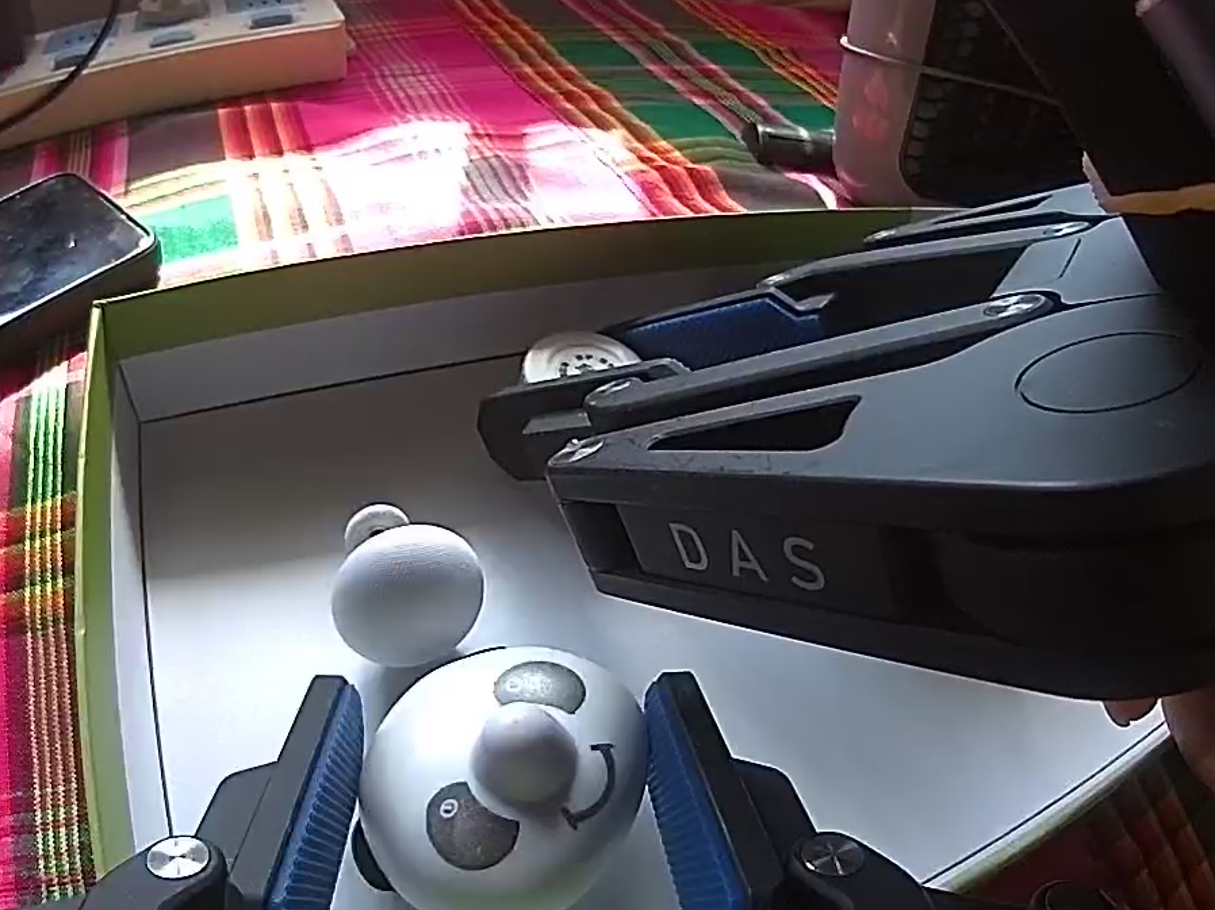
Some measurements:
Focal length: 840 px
Which of the black phone or the white panda-faced round toy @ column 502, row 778 does not have the other one to its right, from the camera's view? Answer in JSON. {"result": "the white panda-faced round toy"}
If the image were rotated 90 degrees counterclockwise, would the white panda-faced round toy be above or below the black phone? Answer in JSON. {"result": "above"}
Which of the white ball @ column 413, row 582 or the black phone could the wrist camera touch with a shorter straight move? Answer in JSON. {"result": "the white ball"}
Which of the black phone or the white panda-faced round toy sits with a smaller gap to the image's lower border? Answer in JSON. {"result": "the white panda-faced round toy"}
